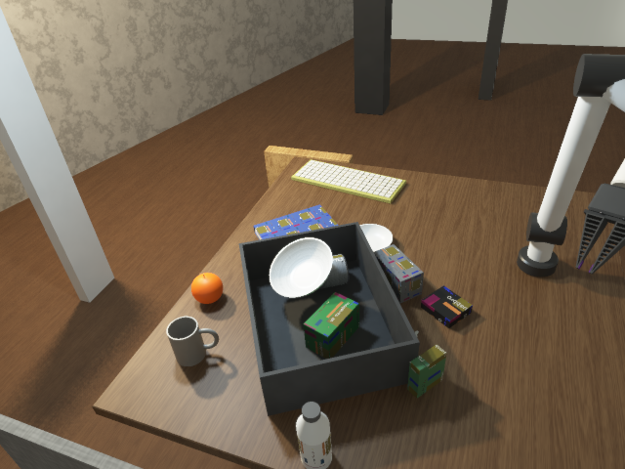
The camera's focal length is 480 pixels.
Operator: How far into the scene is the box at 331,325, counting from the camera?
Options: 71 cm | 100 cm
Robot: 100 cm
Operator: What's the depth to the bottle at 313,437?
Options: 45 cm | 78 cm | 26 cm
Robot: 78 cm
Operator: How much distance lies between the box at 331,325 and the bowl at 301,268, point to point?
Options: 91 cm | 42 cm | 20 cm | 9 cm
Robot: 20 cm
Operator: Need depth of the bowl at 301,268 from the camera.
Options: 115 cm | 169 cm
Robot: 115 cm
Operator: Point 549,242 closer than the keyboard at 350,181?
Options: No | Yes
Robot: Yes
Operator: the depth at point 257,376?
Options: 101 cm | 64 cm
Robot: 101 cm
